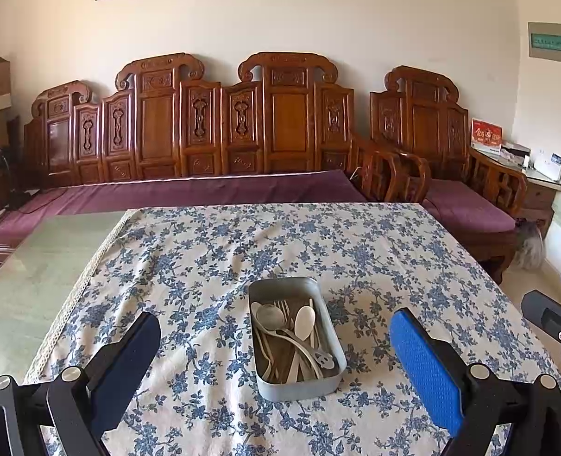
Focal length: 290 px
Of the utensils at pixel x=292, y=342 and the metal tin at pixel x=296, y=386, the lower depth value goes to the metal tin.
Behind the spot at x=471, y=270, at a greater camera distance, sits the spot at x=352, y=156, by 85.3 cm.
From the spot at x=352, y=156 to the metal tin at pixel x=296, y=386 it is 132.4 cm.
The counter at pixel x=193, y=441 sits 28.1 cm from the camera.
The distance between the camera and the spot at x=158, y=131 comes out to 137.9 cm.
As far as I can tell, the spot at x=167, y=381 is 35.9 cm from the camera.
The estimated depth of the spot at x=301, y=168 from the camera is 149.4 cm.
